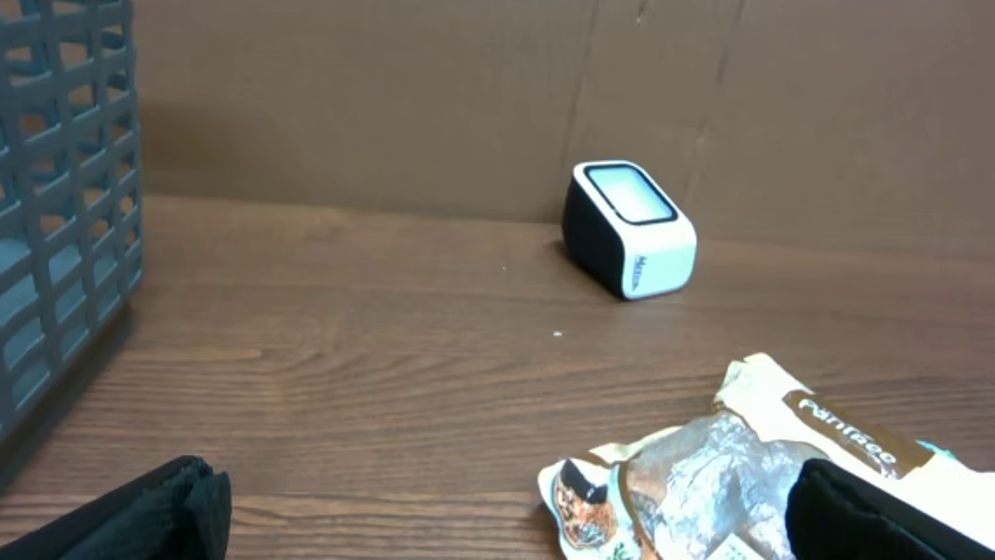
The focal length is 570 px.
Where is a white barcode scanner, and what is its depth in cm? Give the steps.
Position in the image: (629, 232)
Edge pixels: (573, 179), (680, 287)
Size in the image = √((680 − 573)² + (287 − 179)²) = 152 px
Real size ≈ 14.3 cm
Distance from the camera = focal length × real size / size in the image = 570 × 14.3 / 152 = 53.6 cm
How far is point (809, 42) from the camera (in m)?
0.57
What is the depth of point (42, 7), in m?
0.23
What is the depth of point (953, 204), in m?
0.67
